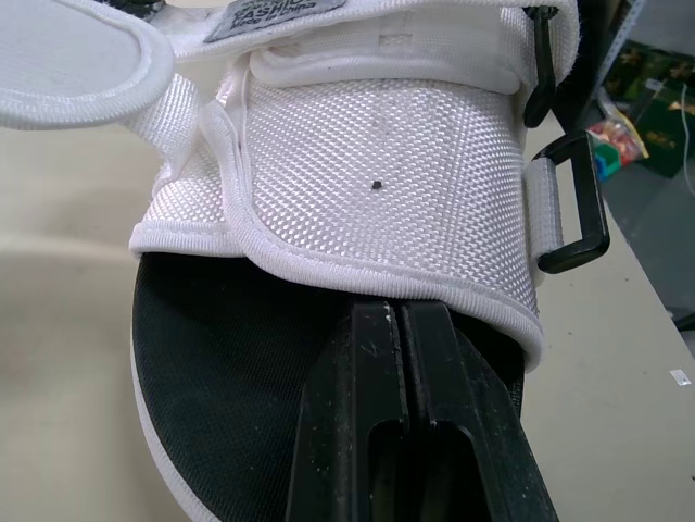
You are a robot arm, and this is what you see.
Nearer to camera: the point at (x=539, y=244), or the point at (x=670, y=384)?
the point at (x=539, y=244)
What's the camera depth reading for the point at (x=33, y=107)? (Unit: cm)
9.3cm
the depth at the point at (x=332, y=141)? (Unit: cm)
10.7cm
